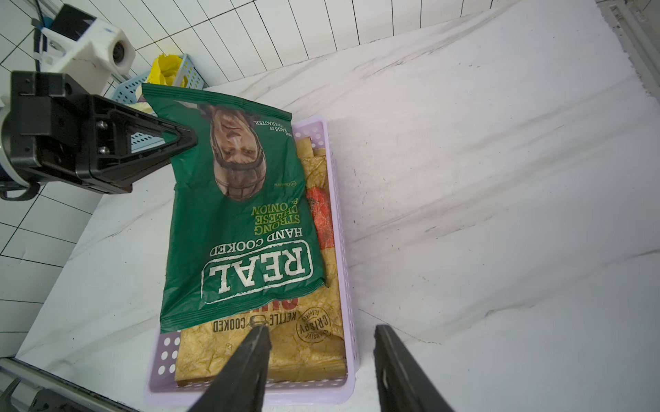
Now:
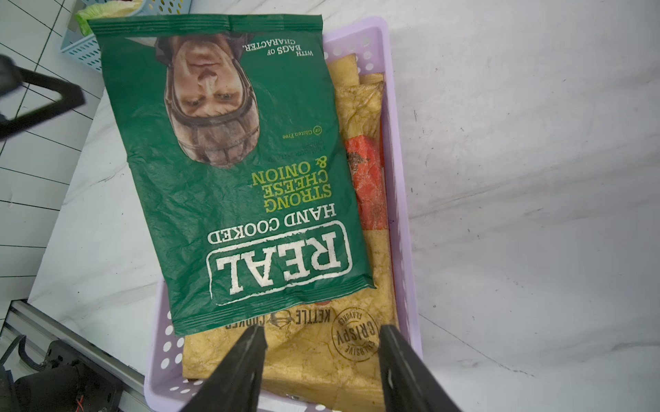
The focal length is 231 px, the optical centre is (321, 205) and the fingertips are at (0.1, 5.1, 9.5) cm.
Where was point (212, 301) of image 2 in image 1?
[201, 300]
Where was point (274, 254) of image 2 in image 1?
[257, 261]
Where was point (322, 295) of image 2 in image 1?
[291, 295]
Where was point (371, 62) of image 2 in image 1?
[320, 140]
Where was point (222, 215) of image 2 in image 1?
[224, 235]
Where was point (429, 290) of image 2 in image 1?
[369, 292]
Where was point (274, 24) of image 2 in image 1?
[268, 111]
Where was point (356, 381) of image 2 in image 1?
[312, 357]
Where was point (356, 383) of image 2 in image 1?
[313, 358]
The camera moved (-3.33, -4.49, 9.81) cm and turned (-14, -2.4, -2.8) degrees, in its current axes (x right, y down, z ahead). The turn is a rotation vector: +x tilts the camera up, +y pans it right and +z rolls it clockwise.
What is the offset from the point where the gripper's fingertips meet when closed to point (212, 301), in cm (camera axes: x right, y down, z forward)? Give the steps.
Match in image 1: (201, 300)
Lens distortion: small
With the camera's turn undone = (201, 300) rotated by (14, 2.4, 2.8) degrees = (217, 233)
Shift in y = 233 - 301 = -68 px
Pixels from centre = 233 - 205 = 28 px
Depth = (focal length × move down - pixels from centre × move ahead) / shift = (231 × (-4.49) - 28 × 9.81) / (-68) = (-1037.19 - 274.68) / (-68) = -1311.87 / (-68) = 19.3 cm
Right of the camera ≈ -9.2 cm
Down from the camera ≈ 7.5 cm
From the fingertips = (right, down, depth) - fingertips = (-9.2, 7.5, 19.3) - (0.1, 5.1, 9.5) = (-9.3, 2.4, 9.8) cm
Between the fingers? no
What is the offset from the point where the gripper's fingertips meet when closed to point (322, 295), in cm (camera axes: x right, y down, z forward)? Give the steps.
Match in image 1: (291, 295)
Lens distortion: small
With the camera's turn undone = (291, 295) rotated by (14, 2.4, 2.8) degrees = (300, 233)
Shift in y = 233 - 295 = -62 px
Pixels from centre = 233 - 205 = 28 px
Depth = (focal length × move down - pixels from centre × move ahead) / shift = (231 × (-4.49) - 28 × 9.81) / (-62) = (-1037.19 - 274.68) / (-62) = -1311.87 / (-62) = 21.2 cm
Right of the camera ≈ 0.1 cm
Down from the camera ≈ 7.7 cm
From the fingertips = (right, down, depth) - fingertips = (0.1, 7.7, 21.2) - (0.1, 5.1, 9.5) = (0.0, 2.6, 11.7) cm
Between the fingers? no
